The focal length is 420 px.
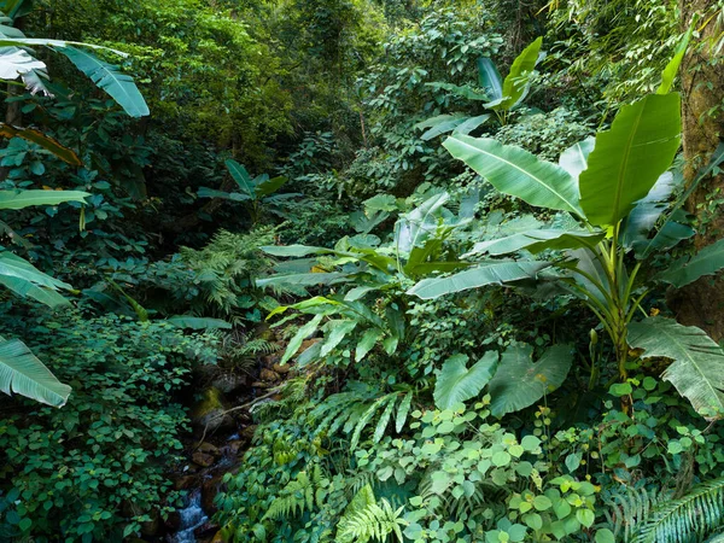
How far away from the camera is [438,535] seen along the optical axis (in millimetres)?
2162

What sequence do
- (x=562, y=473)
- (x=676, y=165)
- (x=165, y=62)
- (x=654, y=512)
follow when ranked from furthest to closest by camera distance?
(x=165, y=62) → (x=676, y=165) → (x=562, y=473) → (x=654, y=512)

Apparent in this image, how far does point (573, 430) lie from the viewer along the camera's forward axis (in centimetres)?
233

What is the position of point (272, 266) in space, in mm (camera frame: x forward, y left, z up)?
(6691, 1433, 87)

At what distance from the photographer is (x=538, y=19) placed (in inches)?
282

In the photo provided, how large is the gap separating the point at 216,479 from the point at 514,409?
3052 millimetres

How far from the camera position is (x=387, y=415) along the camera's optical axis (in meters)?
3.09

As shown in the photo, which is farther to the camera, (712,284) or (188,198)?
(188,198)

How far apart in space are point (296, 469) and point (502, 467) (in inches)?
76.3

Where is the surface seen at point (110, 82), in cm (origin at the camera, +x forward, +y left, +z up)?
(436, 261, 196)

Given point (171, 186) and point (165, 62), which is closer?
point (165, 62)

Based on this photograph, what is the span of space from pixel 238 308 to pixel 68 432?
3179mm

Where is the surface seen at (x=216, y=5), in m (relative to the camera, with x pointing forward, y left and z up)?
(7.82, 2.71, 4.95)

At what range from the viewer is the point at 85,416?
3488 millimetres

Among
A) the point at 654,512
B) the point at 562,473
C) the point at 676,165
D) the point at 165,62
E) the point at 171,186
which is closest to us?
the point at 654,512

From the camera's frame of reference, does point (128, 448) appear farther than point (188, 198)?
No

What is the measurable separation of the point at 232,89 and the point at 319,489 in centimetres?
633

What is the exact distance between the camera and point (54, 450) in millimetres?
3092

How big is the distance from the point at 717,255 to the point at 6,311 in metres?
5.31

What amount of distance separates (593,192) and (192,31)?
5.58 metres

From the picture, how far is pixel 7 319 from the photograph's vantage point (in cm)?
354

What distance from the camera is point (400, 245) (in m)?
4.28

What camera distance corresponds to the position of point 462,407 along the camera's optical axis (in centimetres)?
250
